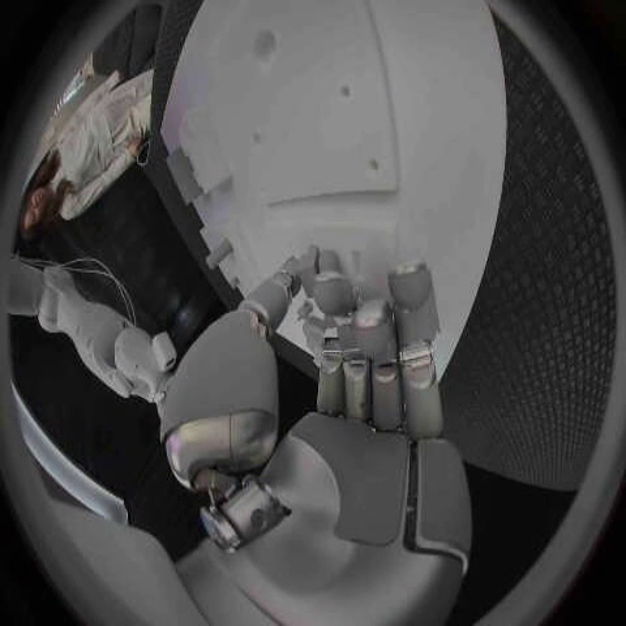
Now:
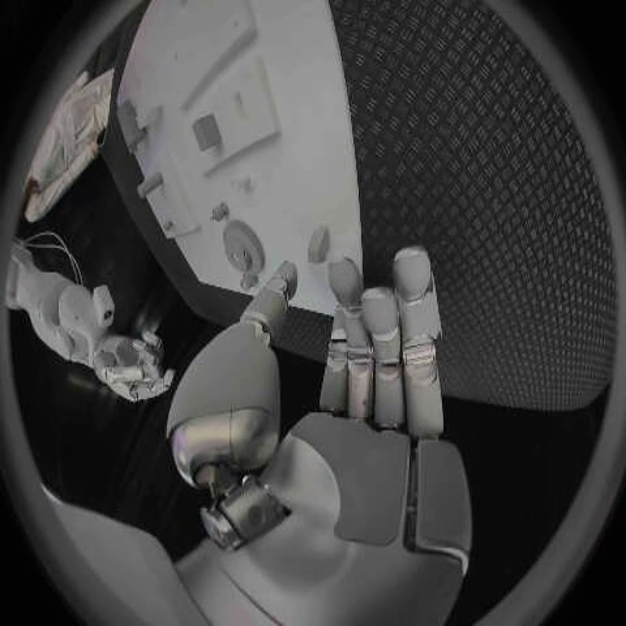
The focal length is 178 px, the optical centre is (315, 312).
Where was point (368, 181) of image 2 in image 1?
[458, 358]
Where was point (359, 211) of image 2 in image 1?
[443, 370]
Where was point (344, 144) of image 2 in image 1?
[452, 336]
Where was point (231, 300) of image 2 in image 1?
[290, 346]
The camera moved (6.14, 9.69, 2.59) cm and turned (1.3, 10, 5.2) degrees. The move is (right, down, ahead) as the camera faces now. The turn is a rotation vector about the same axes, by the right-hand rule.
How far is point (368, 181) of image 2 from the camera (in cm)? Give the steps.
Same point in image 1: (458, 358)
Lens distortion: too large to triangulate
Depth ≈ 10.9 cm
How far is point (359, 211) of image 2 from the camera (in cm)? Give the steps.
Same point in image 1: (443, 370)
Lens distortion: too large to triangulate
Depth ≈ 12.5 cm
